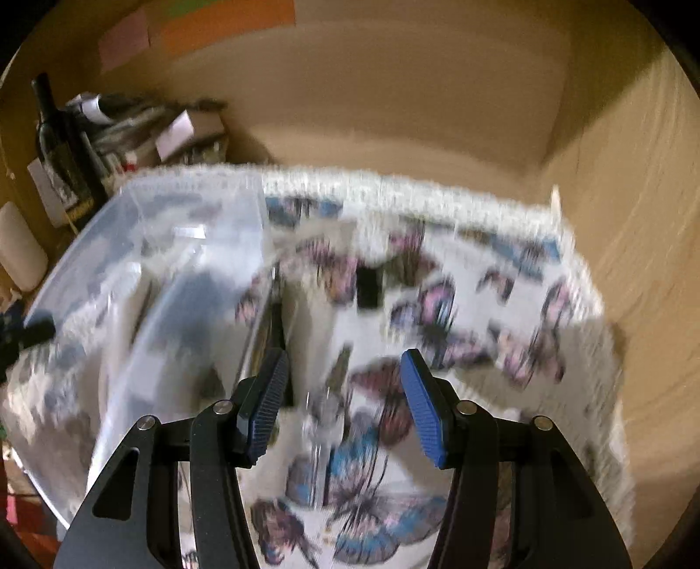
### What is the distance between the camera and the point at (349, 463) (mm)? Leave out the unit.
130

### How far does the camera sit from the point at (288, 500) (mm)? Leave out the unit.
115

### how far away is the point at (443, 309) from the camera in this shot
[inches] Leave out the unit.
8

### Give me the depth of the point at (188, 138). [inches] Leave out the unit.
10

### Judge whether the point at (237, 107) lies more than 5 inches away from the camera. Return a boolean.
true

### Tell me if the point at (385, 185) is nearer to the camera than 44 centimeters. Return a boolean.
true

